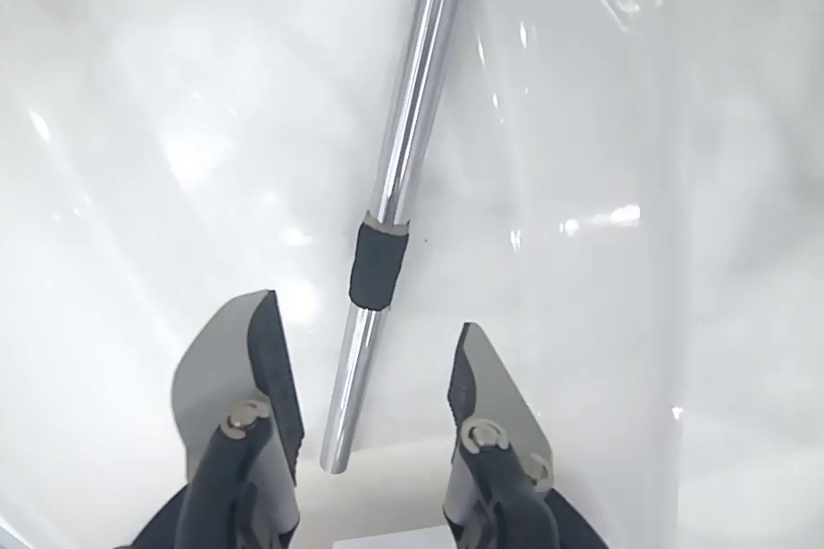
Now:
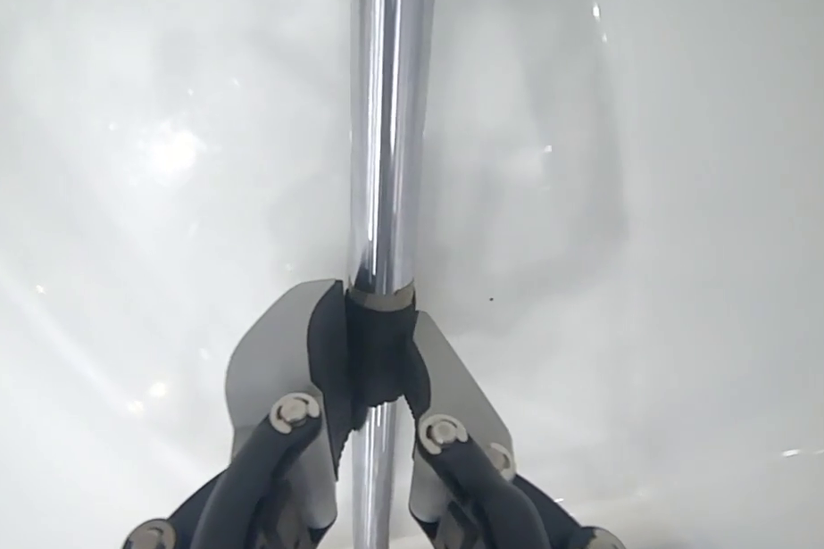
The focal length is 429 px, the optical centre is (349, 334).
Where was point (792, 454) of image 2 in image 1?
[649, 380]
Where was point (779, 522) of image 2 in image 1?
[654, 449]
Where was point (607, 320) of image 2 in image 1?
[498, 256]
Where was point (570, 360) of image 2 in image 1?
[473, 285]
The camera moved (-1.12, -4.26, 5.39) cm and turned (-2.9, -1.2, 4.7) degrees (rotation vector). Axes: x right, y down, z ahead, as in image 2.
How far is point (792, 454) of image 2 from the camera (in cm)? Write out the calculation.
In image 1: (649, 380)
Lens distortion: too large to triangulate
Estimated depth ≈ 14.0 cm
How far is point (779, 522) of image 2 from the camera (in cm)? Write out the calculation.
In image 1: (654, 449)
Lens distortion: too large to triangulate
Estimated depth ≈ 16.4 cm
